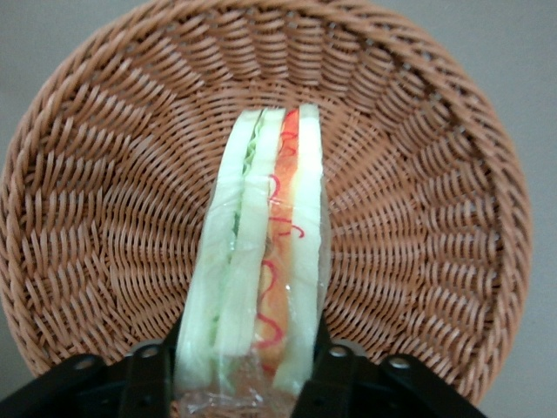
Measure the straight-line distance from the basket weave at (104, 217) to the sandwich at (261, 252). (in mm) Approx. 144 millimetres.
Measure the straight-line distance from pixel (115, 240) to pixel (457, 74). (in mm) Approx. 226 millimetres.
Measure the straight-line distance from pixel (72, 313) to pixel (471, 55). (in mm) Approx. 305 millimetres.
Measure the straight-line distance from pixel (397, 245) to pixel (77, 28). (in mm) Approx. 254 millimetres.
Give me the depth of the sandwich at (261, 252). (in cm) Approx. 13.8 centimetres.
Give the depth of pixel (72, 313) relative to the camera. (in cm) Approx. 21.2 centimetres.
